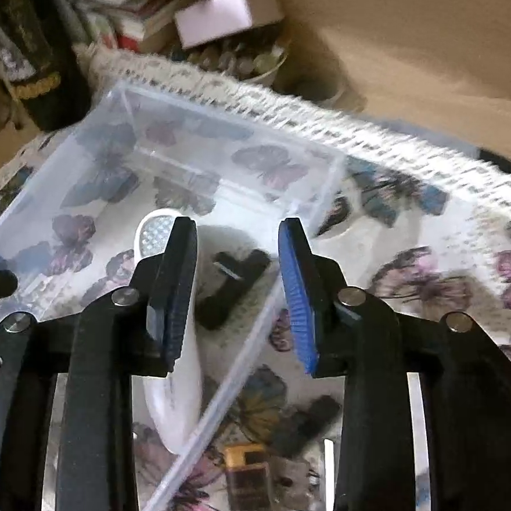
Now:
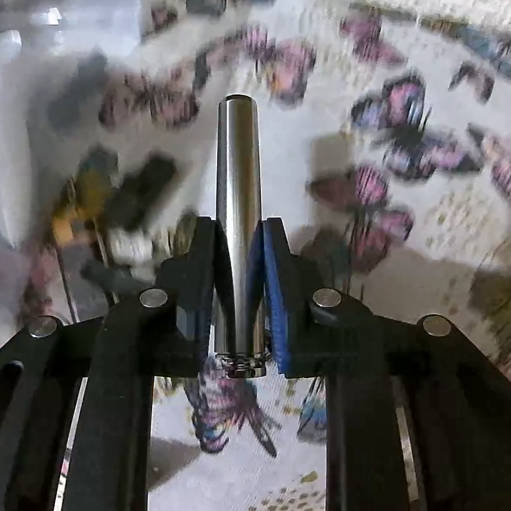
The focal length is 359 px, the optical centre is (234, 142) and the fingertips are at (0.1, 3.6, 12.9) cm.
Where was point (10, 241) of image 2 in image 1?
[167, 444]
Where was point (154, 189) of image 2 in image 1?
[318, 424]
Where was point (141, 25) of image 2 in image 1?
[318, 220]
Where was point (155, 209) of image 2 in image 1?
[314, 440]
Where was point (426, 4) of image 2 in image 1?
out of view
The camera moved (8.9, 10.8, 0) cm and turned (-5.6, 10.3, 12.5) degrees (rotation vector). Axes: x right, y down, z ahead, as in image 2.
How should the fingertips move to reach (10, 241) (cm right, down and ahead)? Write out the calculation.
In image 1: (167, 444)
Lens distortion: too large to triangulate
Depth ~ 14.8 cm
Right of the camera ~ -11.1 cm
Down from the camera ~ 4.9 cm
Offset = (right, down, depth) - fingertips = (-11.1, 4.9, 14.8) - (0.1, 3.6, 12.9) = (-11.2, 1.3, 1.9) cm
Between the fingers? no
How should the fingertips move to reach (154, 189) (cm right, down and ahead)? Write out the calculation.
In image 1: (318, 424)
Lens distortion: too large to triangulate
Depth ~ 17.6 cm
Right of the camera = (x - centre x) * depth / focal length = (154 - 234) * 17.6 / 359 = -3.9 cm
Down from the camera = (y - centre y) * depth / focal length = (189 - 142) * 17.6 / 359 = 2.3 cm
Offset = (right, down, depth) - fingertips = (-3.9, 2.3, 17.6) - (0.1, 3.6, 12.9) = (-4.0, -1.3, 4.7) cm
Between the fingers? no
